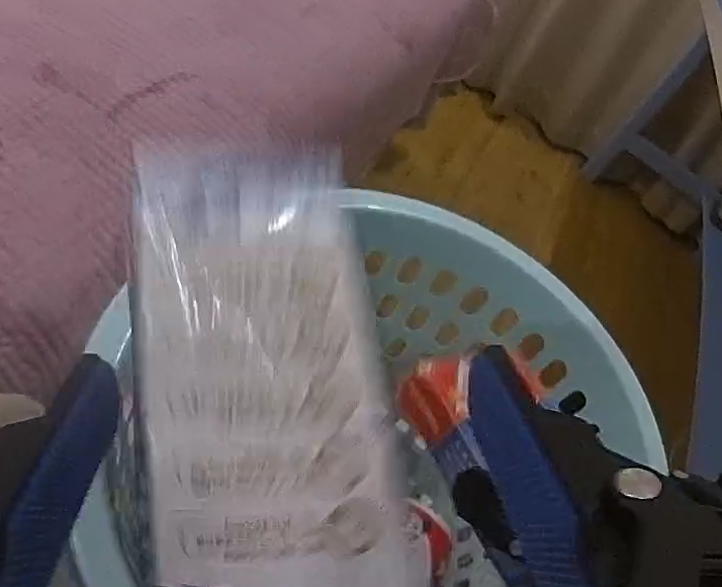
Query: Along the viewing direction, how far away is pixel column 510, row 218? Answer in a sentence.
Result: The z-distance from the camera to pixel column 510, row 218 is 1476 mm.
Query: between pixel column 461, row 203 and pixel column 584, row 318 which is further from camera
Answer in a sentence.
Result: Of pixel column 461, row 203 and pixel column 584, row 318, the one farther from the camera is pixel column 461, row 203.
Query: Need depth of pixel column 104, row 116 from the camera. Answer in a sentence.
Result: The distance from the camera to pixel column 104, row 116 is 499 mm.
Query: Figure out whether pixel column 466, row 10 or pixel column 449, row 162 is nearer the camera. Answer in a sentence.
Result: Looking at pixel column 449, row 162 and pixel column 466, row 10, the camera sits closer to pixel column 466, row 10.
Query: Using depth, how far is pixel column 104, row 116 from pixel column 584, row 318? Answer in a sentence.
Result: The real-world distance between pixel column 104, row 116 and pixel column 584, row 318 is approximately 424 mm.
